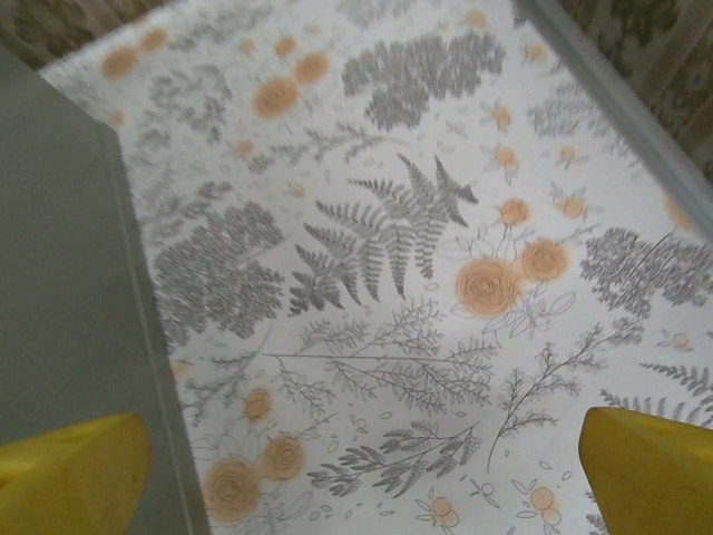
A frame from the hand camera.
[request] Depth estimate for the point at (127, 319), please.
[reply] 11.6 inches
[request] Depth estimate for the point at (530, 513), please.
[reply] 9.8 inches
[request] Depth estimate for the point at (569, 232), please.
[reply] 11.5 inches
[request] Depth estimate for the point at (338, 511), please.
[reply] 10.6 inches
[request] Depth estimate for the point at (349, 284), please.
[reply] 12.2 inches
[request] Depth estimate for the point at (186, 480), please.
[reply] 11.0 inches
